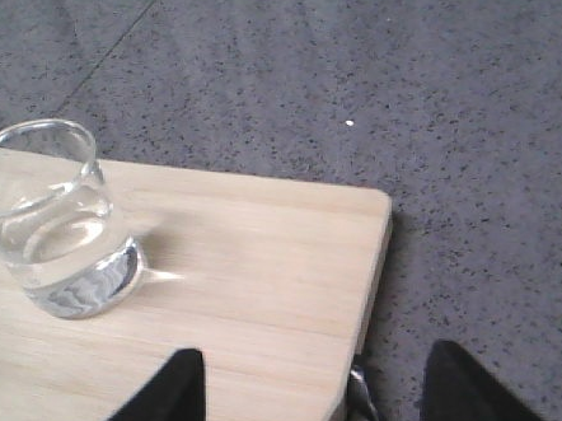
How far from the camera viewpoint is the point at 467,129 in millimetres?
314

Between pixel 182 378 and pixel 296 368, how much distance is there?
116 millimetres

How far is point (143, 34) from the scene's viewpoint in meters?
0.432

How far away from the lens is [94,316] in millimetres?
240

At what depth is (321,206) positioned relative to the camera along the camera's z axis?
0.262 m

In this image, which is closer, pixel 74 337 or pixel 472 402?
pixel 472 402

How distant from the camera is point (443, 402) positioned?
0.100m

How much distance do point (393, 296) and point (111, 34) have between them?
0.294m

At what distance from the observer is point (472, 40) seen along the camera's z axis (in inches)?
14.70

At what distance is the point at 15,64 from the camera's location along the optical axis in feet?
1.395

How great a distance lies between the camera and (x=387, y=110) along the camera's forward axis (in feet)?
1.098

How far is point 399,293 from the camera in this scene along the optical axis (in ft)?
0.807

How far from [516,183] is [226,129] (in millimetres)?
154

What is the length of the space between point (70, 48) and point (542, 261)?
33.2 cm

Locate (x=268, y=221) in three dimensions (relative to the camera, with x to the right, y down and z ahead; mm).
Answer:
(-5, 5, 260)

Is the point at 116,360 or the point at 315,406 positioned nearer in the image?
the point at 315,406

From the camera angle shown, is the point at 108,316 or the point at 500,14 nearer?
the point at 108,316

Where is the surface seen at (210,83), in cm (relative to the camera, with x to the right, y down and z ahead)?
(-4.2, -7.6, 37.7)

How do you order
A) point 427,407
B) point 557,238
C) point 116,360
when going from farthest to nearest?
point 557,238 → point 116,360 → point 427,407

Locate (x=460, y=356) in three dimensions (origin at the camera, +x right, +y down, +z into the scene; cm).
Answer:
(3.1, 2.5, 10.4)

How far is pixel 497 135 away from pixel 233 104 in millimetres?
147

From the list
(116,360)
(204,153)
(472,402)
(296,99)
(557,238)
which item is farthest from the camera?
(296,99)

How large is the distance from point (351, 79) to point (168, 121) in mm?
107
